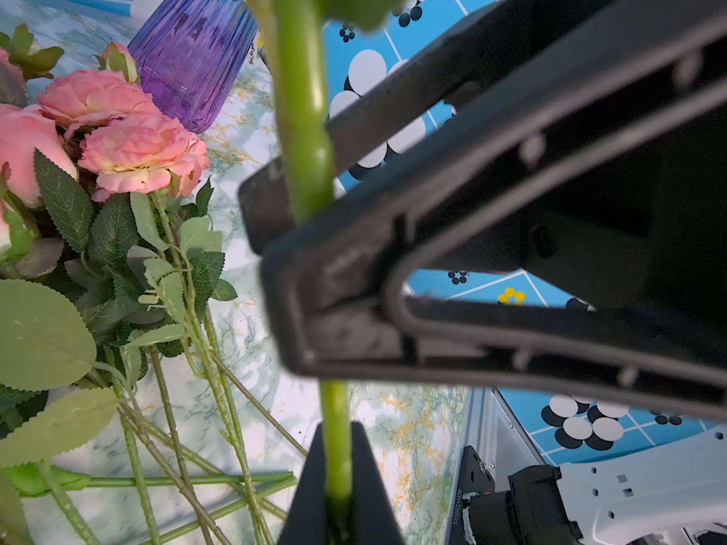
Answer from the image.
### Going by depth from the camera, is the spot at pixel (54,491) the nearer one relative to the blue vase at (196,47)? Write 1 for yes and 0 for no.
1

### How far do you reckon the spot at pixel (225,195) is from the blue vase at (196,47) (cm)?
~15.3 cm

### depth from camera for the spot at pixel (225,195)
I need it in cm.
Around 41.0 cm.

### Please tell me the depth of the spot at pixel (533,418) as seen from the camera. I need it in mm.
Depth: 779 mm.

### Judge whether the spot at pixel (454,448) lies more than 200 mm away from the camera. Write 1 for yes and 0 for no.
1

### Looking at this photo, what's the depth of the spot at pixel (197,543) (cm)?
24.3 cm or so.

